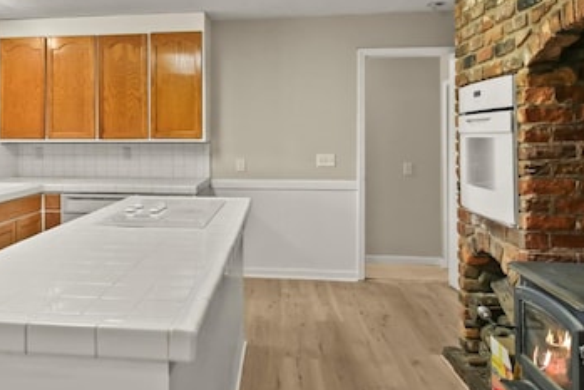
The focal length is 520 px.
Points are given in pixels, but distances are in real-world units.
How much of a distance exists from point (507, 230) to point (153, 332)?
1949mm

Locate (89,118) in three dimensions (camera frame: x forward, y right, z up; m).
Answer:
(4.32, -1.78, 0.68)

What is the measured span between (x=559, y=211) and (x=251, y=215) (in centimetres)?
295

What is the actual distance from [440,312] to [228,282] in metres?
2.48

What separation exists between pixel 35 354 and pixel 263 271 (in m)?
3.83

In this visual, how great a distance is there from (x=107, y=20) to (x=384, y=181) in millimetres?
3144

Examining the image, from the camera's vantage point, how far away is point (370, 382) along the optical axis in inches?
117

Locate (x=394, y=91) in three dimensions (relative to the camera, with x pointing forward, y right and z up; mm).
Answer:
(5472, 999, 1066)

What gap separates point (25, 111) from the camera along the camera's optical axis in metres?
4.30

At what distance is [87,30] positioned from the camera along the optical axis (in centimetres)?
426

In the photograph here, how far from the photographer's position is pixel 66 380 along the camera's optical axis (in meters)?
1.09

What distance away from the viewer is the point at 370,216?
5.62 meters

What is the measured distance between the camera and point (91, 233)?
77.5 inches

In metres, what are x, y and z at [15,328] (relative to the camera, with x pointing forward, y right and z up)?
(1.03, -0.58, -0.28)

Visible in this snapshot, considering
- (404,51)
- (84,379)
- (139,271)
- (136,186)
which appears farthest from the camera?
(404,51)

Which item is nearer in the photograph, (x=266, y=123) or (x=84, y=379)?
(x=84, y=379)

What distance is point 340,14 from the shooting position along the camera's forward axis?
4.69 meters

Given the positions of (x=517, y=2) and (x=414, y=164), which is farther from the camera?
(x=414, y=164)

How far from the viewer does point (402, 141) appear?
553cm

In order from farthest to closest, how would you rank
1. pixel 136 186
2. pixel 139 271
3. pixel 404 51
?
pixel 404 51
pixel 136 186
pixel 139 271

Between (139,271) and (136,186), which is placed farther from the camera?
(136,186)

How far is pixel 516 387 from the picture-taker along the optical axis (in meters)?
2.23

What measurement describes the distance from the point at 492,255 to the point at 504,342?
40cm
